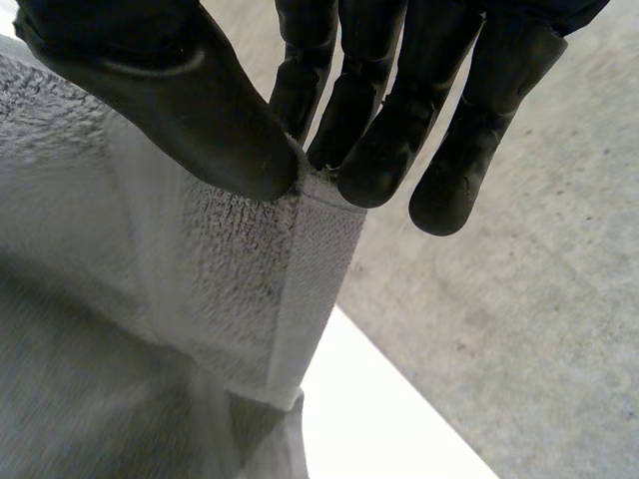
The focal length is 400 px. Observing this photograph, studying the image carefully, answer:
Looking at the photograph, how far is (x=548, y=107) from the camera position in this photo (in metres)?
0.531

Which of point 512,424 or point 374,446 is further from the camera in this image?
point 512,424

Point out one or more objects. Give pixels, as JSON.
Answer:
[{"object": "towel", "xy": [110, 328]}]

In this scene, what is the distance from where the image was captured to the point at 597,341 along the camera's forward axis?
54.4 centimetres

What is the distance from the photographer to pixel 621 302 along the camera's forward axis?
0.529 m

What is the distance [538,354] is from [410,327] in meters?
0.188

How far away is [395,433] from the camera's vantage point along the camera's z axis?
0.503 meters

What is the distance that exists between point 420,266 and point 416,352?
0.143 m

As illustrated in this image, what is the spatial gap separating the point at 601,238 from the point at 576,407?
9.72 inches

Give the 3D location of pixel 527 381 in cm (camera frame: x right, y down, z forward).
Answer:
(31.7, 21.8, 58.4)

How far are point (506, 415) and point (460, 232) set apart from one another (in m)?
0.291

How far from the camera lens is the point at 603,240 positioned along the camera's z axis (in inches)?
20.93

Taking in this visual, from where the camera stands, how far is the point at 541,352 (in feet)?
1.880

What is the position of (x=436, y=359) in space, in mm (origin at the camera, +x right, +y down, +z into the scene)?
(195, 200, 634)

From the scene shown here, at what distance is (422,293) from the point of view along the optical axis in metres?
0.635

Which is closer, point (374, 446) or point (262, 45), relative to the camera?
point (374, 446)

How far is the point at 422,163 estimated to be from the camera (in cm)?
62.1
